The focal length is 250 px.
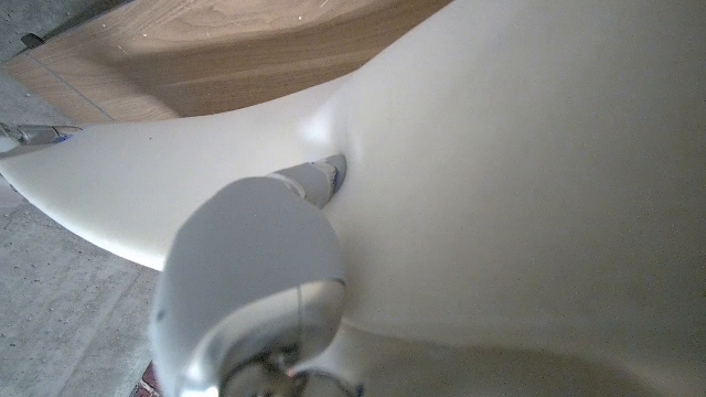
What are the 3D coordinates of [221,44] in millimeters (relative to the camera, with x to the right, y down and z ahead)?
(-176, -206, 343)

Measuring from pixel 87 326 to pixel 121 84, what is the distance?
2.567 feet

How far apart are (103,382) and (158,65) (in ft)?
3.46

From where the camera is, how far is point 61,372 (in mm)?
767

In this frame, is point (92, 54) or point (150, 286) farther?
point (150, 286)

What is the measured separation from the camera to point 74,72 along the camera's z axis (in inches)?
20.55

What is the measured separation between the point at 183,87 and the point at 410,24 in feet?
1.35

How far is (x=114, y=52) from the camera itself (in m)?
0.43

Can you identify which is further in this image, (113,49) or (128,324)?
(128,324)

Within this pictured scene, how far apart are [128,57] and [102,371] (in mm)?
1002

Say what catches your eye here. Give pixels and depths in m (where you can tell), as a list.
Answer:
- foam (530, 165)
- table (243, 45): 0.331 m

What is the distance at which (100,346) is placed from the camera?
848mm

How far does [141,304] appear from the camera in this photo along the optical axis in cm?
94.6

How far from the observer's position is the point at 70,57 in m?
0.48

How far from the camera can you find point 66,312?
0.76 meters

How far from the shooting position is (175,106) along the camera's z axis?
504 millimetres

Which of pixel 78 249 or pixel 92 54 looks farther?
pixel 78 249

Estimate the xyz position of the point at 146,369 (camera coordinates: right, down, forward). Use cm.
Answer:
(-75.2, 56.6, 91.7)
